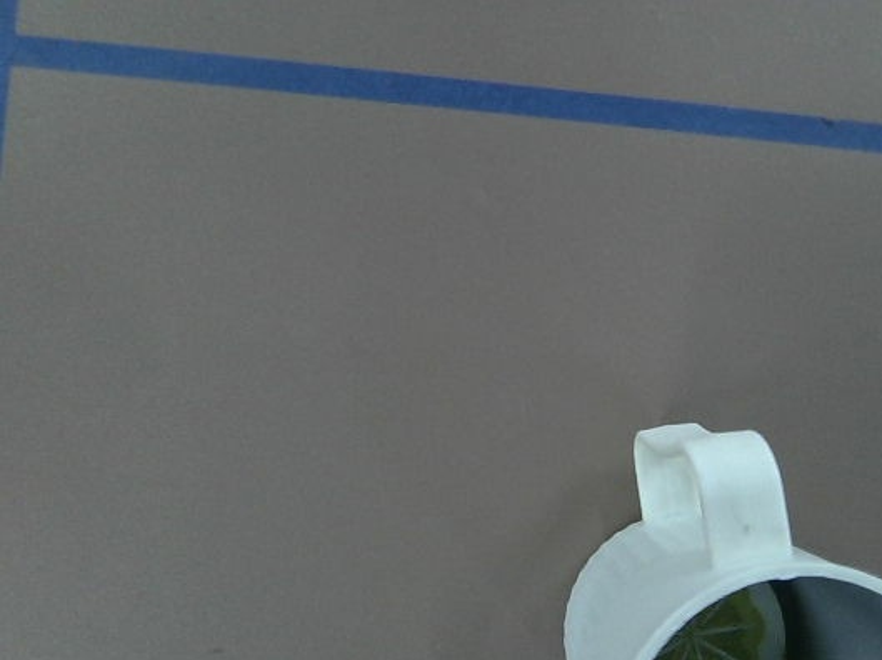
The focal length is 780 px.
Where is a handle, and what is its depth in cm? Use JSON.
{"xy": [717, 480], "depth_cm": 16.8}
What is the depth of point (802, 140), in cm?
25.5
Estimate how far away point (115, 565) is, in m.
0.241
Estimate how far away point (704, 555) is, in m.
0.180
